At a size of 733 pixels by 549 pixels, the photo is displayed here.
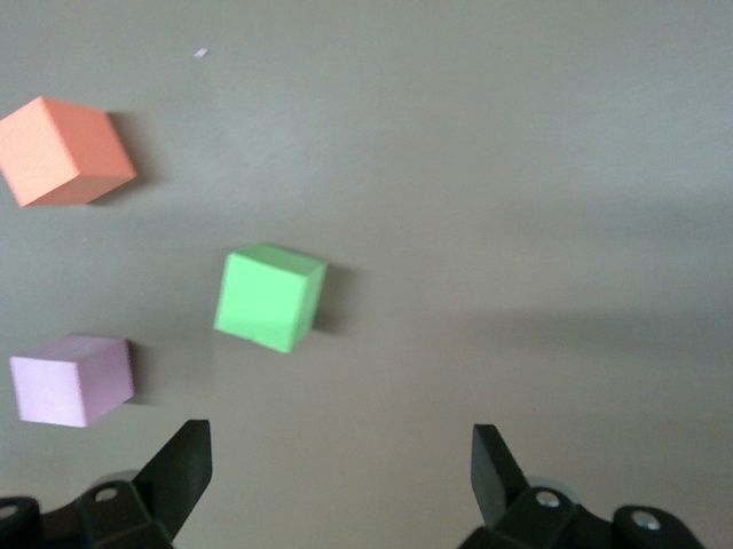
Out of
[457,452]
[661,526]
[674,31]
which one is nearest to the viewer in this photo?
[661,526]

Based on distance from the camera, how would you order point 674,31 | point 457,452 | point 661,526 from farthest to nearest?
1. point 457,452
2. point 674,31
3. point 661,526

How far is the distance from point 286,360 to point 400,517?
0.181m

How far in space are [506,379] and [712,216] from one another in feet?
0.626

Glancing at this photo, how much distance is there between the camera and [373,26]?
1.063ft

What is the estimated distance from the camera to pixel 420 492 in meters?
0.401

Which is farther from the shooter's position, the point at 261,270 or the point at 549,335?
the point at 549,335

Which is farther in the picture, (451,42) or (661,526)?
(451,42)

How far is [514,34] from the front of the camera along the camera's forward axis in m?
0.311

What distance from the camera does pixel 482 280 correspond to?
1.153 ft

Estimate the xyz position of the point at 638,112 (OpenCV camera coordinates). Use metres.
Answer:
(0.188, -0.117, 0.309)

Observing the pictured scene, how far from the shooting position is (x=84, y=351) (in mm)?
387

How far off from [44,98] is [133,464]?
345 millimetres

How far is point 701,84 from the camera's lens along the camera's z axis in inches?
11.78

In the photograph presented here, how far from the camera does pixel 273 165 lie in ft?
1.175

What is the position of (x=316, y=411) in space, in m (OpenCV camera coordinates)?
(-0.048, 0.119, 0.400)

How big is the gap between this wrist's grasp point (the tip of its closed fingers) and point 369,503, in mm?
288

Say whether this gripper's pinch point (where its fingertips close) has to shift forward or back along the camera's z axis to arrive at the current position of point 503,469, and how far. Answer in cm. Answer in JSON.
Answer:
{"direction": "back", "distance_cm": 4.5}

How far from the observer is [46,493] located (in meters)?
0.474

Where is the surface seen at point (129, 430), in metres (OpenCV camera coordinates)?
(-0.239, 0.151, 0.439)

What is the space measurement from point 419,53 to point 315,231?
0.156 metres

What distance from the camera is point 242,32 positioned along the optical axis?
33.9 cm

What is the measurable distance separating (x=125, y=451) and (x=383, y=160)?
38.4 centimetres

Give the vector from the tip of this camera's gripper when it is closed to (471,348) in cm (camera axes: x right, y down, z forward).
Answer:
(9.3, -0.6, 20.0)

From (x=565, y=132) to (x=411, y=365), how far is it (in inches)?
8.50

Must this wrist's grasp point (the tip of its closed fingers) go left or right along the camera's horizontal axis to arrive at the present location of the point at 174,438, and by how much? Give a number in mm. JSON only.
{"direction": "left", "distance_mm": 49}

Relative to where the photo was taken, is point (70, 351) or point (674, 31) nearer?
point (674, 31)
